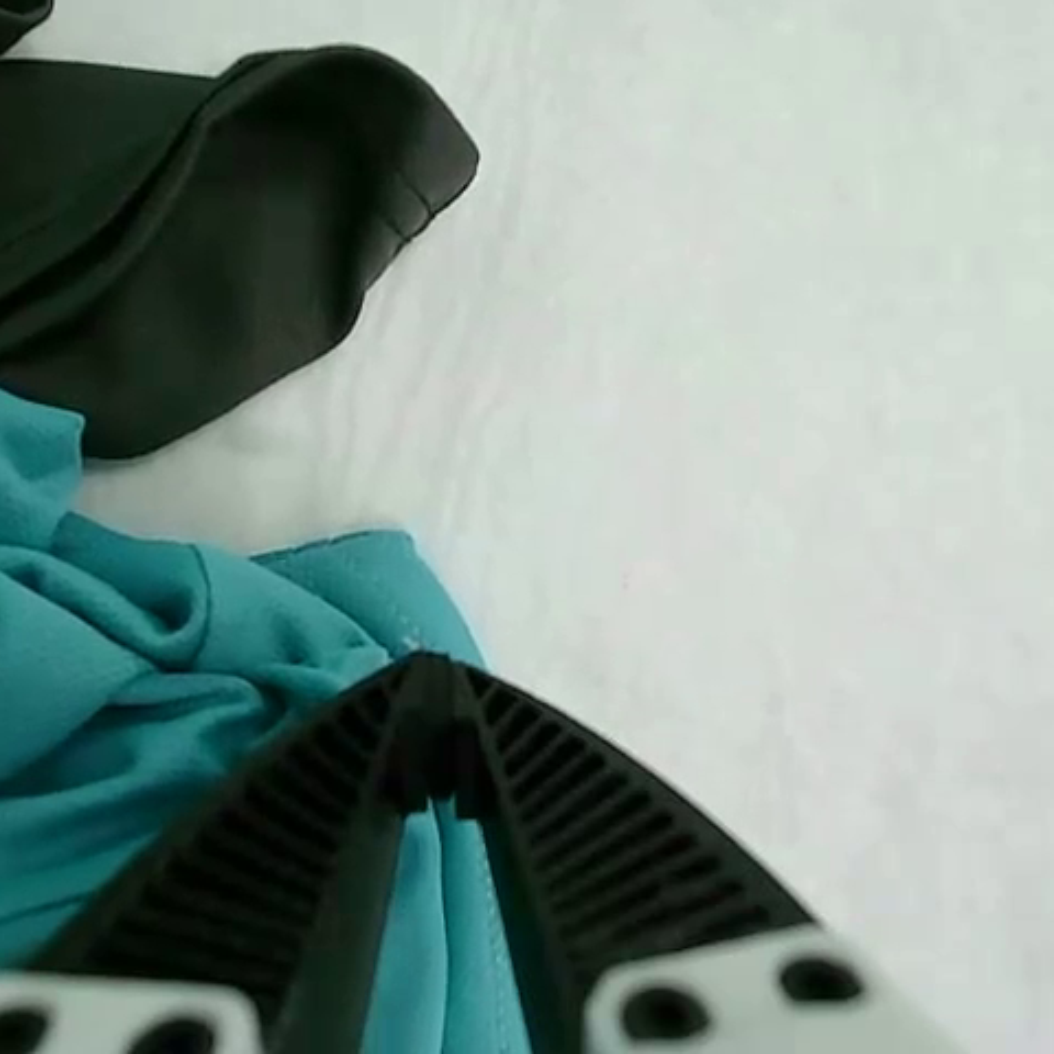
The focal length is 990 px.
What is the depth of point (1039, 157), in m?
0.181
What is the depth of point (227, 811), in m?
0.096
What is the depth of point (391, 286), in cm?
17.7
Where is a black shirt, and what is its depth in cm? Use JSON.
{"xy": [141, 198], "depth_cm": 15.2}
